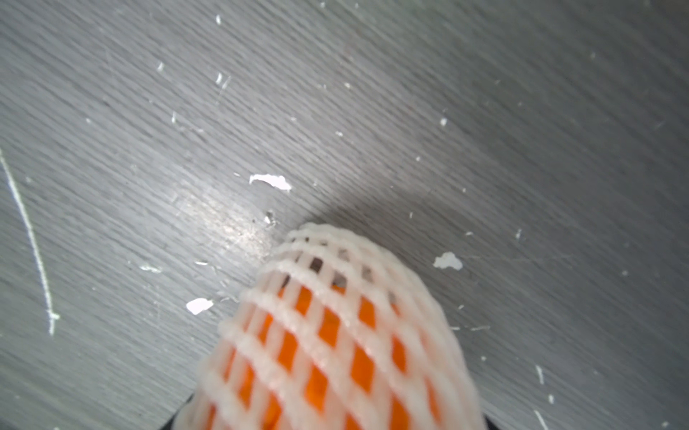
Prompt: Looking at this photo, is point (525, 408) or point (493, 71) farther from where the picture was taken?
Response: point (525, 408)

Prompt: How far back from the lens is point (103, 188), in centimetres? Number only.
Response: 10

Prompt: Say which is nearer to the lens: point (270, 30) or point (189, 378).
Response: point (270, 30)

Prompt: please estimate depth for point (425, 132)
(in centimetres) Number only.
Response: 9

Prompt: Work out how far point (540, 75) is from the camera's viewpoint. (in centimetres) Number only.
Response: 8

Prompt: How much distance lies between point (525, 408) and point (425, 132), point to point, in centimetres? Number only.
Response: 12

